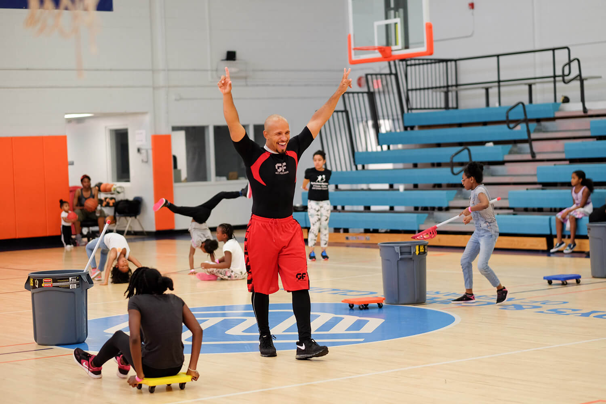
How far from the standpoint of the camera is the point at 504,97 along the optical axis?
1908 centimetres

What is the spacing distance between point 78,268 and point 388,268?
7257mm

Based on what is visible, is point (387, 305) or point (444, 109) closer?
point (387, 305)

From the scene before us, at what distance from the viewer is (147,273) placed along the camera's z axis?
216 inches

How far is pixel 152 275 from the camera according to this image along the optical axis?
18.0ft

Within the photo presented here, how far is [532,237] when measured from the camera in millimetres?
14578

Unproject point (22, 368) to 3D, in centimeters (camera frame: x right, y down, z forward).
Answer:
(-229, 136, 642)

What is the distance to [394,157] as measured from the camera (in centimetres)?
1817

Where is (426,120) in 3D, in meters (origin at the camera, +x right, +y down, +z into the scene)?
(2.97, -1.96, 18.88)

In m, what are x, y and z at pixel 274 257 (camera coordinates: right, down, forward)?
(-0.23, 0.46, 6.52)

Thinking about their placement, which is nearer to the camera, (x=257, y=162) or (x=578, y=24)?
(x=257, y=162)

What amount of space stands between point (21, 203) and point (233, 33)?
708 centimetres

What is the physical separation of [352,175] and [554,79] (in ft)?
16.2

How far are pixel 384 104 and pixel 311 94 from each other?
2.06 m

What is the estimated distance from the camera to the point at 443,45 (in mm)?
20422

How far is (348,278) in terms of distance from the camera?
1166 centimetres

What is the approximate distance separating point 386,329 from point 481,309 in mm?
1460

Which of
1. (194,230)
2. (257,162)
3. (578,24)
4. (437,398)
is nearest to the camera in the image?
(437,398)

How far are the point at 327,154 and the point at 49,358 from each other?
15948mm

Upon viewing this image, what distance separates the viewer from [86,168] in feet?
71.9

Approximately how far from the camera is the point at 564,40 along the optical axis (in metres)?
18.0

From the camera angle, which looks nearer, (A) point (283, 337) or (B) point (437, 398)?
(B) point (437, 398)

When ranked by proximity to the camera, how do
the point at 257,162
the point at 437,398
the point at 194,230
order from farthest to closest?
1. the point at 194,230
2. the point at 257,162
3. the point at 437,398
